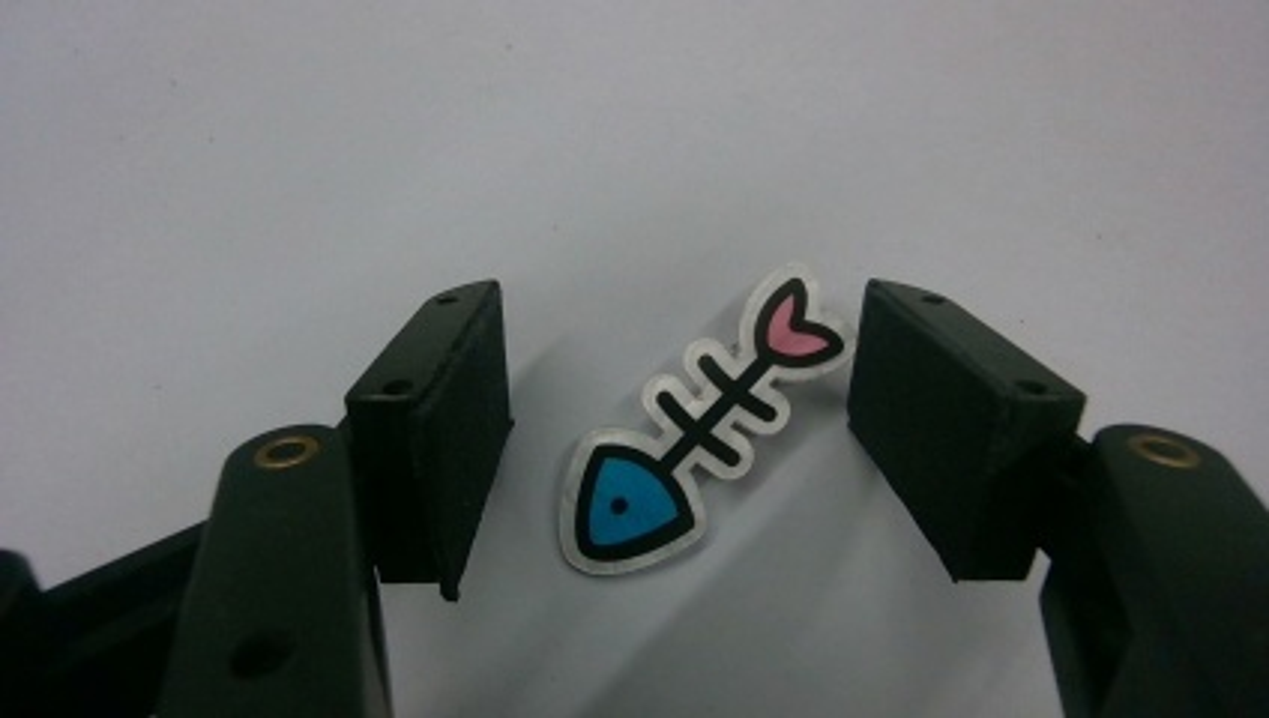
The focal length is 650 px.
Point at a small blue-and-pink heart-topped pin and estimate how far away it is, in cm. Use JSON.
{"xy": [633, 513], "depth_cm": 9.7}
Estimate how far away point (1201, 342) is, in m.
0.11
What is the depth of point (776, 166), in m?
0.13
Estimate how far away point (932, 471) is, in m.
0.08
